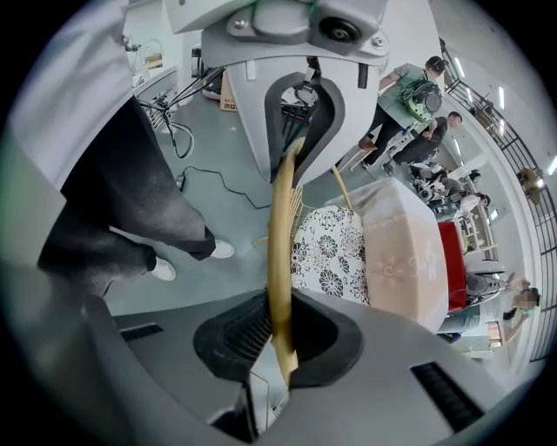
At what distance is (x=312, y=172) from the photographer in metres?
0.11

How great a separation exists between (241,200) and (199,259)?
468 mm

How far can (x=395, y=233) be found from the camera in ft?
1.16

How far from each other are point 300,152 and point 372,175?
2.28m

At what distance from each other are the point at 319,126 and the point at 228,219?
82.9 cm

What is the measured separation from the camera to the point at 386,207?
15.60 inches

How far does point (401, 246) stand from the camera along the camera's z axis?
32.4cm

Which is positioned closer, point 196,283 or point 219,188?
point 196,283

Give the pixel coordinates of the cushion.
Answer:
[330,253]

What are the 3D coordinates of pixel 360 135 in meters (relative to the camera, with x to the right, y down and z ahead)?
(0.056, -0.062, 0.074)

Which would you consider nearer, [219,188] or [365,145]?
[219,188]

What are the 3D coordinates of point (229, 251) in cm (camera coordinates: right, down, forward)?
(-31.0, 16.7, 74.4)

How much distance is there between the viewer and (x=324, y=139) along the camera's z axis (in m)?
0.08

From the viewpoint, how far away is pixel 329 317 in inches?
2.33

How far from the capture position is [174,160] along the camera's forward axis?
0.83 metres

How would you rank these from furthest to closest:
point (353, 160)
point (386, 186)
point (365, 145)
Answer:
point (353, 160)
point (365, 145)
point (386, 186)

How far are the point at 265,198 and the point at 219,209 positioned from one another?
0.34m

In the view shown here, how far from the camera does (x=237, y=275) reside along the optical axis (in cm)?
73.3
